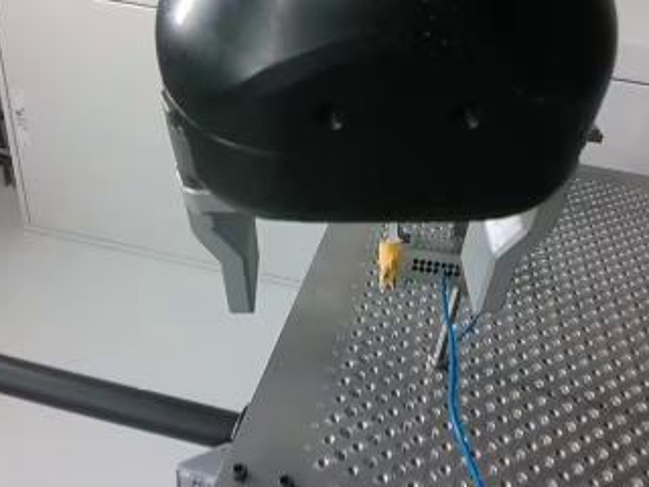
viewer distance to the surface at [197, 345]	1.5m
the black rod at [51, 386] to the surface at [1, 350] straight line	1.1m
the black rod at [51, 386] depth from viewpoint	0.5m
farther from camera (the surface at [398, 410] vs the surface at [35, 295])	The surface at [35, 295]
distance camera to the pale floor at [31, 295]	1.6m
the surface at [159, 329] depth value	1.5m
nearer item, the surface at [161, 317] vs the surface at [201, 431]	The surface at [201, 431]
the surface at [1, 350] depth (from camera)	1.4m
